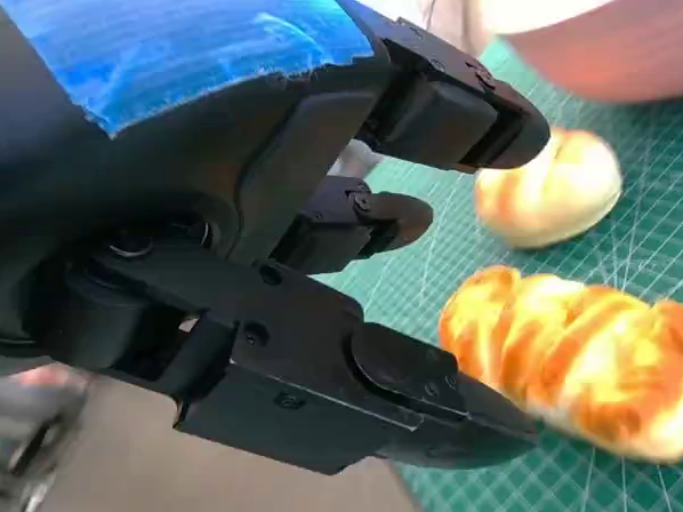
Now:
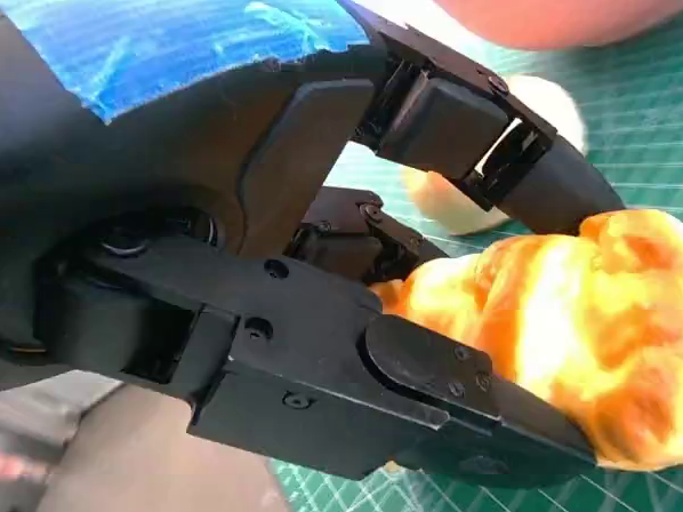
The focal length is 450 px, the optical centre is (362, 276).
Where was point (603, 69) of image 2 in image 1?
[652, 122]
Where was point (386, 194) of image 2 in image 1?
[452, 194]
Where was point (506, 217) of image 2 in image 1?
[556, 241]
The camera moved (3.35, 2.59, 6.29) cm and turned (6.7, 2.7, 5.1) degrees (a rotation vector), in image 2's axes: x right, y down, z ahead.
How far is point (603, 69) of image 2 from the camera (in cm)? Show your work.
Match in image 1: (652, 122)
Lens distortion: small
Without the rotation = (652, 122) rotated by (-6.7, -2.7, -5.1) degrees = (602, 160)
Parallax in y = 160 - 69 = 91 px
Pixels from centre = 160 - 276 = -116 px
Depth = (focal length · move down - pixels from centre · move ahead) / parallax = (450 · 2.59 - (-116) · 6.29) / 91 = (1165.5 - (-729.64)) / 91 = 1895.14 / 91 = 20.8 cm
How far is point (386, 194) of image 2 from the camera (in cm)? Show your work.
Match in image 1: (452, 194)
Lens distortion: small
Without the rotation = (452, 194) rotated by (-6.7, -2.7, -5.1) degrees = (424, 241)
Parallax in y = 241 - 194 = 47 px
Pixels from centre = 241 - 276 = -35 px
Depth = (focal length · move down - pixels from centre · move ahead) / parallax = (450 · 2.59 - (-35) · 6.29) / 47 = (1165.5 - (-220.15)) / 47 = 1385.65 / 47 = 29.5 cm
